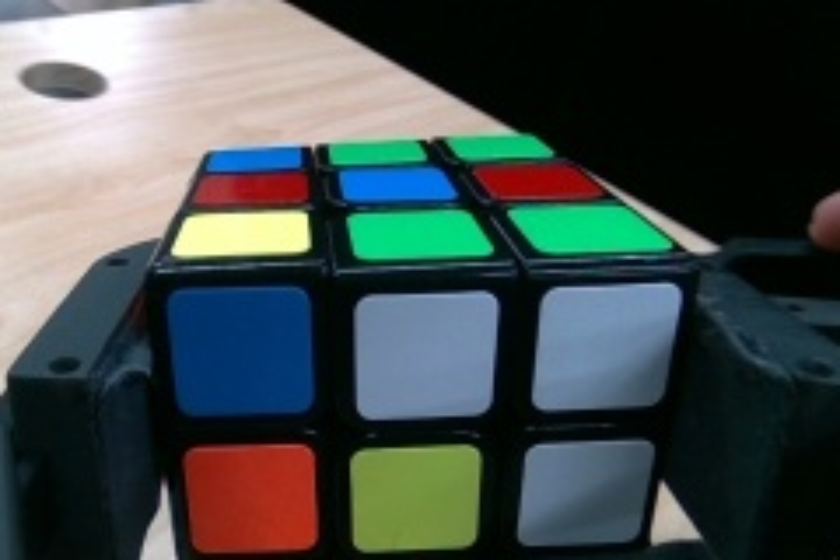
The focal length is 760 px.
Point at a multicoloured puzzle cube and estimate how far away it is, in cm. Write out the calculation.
Pixel: (421, 302)
Opposite edges: (159, 420), (672, 384)
Size in pixels = sqrt((672 - 159)**2 + (420 - 384)**2) = 514 px
Physical size ~ 5.5 cm
Distance = focal length * physical size / size in pixels = 760 * 5.5 / 514 = 8.1 cm
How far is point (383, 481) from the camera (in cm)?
8.4
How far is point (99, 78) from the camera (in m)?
0.460
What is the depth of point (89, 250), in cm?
33.1
